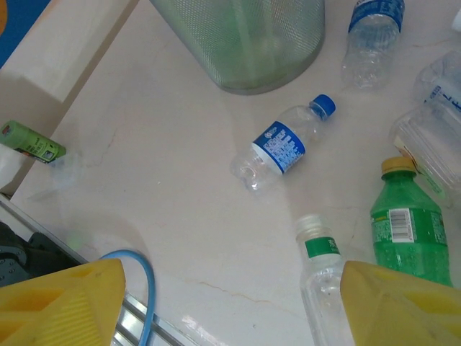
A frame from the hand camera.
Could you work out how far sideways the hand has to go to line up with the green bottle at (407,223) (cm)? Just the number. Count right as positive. 15.8
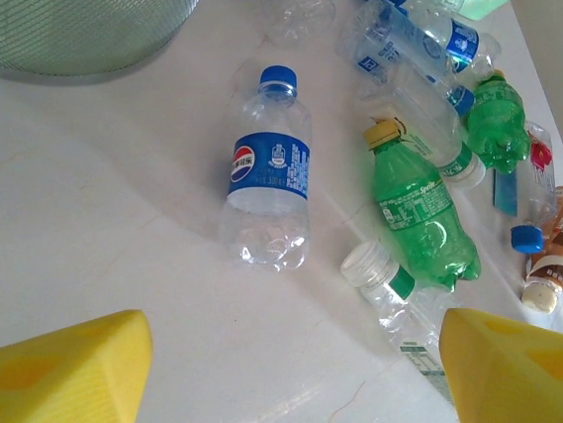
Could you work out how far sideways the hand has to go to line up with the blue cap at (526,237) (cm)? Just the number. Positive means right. 26.1
